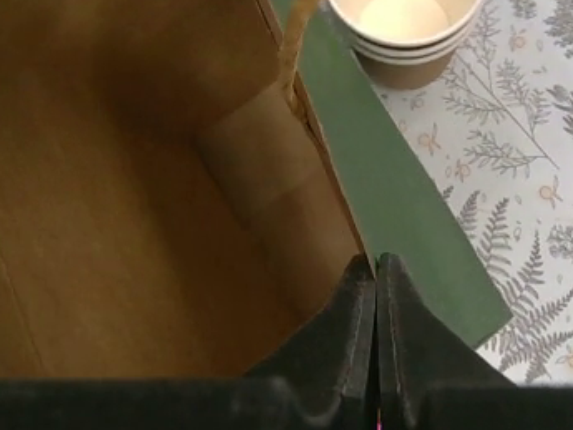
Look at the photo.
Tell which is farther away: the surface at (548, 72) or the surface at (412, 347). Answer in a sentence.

The surface at (548, 72) lies farther out.

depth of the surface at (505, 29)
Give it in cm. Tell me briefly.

Close to 43.4 cm.

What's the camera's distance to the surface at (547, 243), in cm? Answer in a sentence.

The depth is 41.0 cm.

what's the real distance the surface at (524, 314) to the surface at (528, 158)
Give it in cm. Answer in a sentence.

It comes to 10.4 cm.

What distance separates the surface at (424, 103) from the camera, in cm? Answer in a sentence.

The camera is 43.7 cm from the surface at (424, 103).

